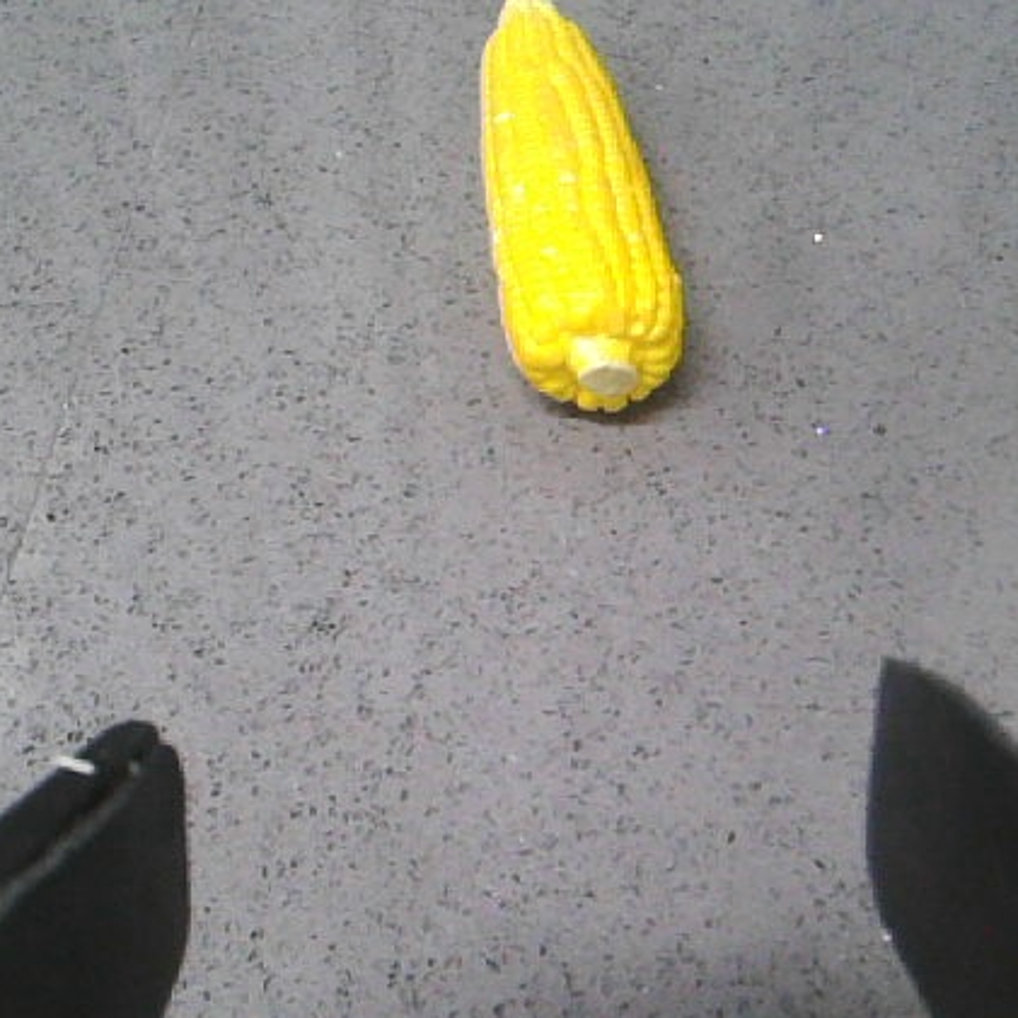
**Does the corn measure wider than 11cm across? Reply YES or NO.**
NO

